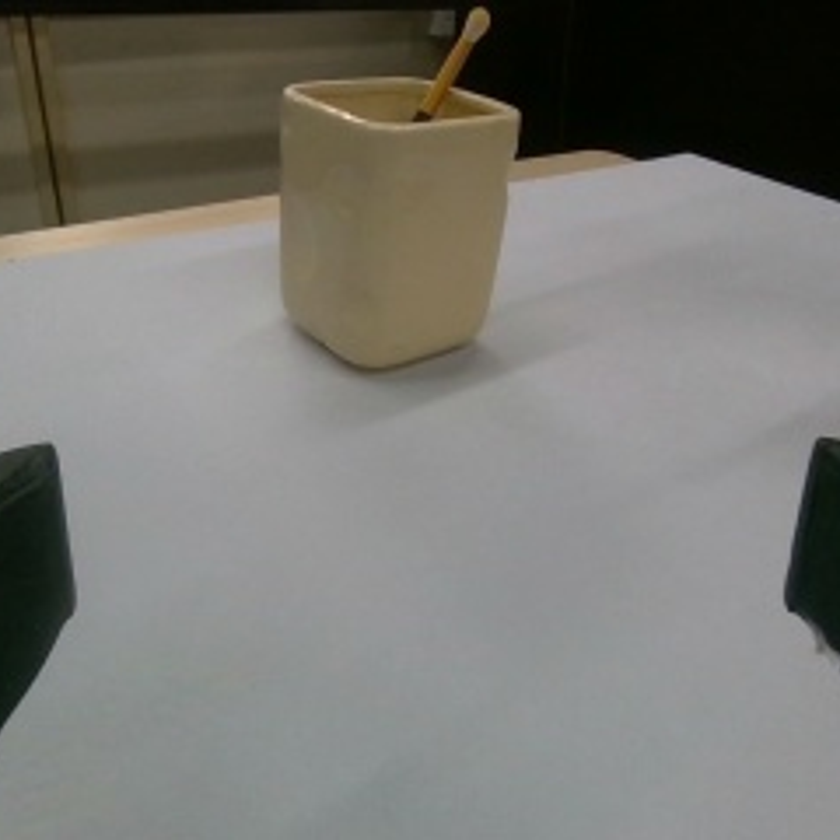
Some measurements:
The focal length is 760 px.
how wide the cup is? Tell me briefly. Something like 9.7 centimeters.
Whats the length of the cup
Tell me briefly. It's about 13.8 centimeters long.
Along the viewing direction, how far away is the cup? Tell me briefly. It's about 29.9 centimeters away.
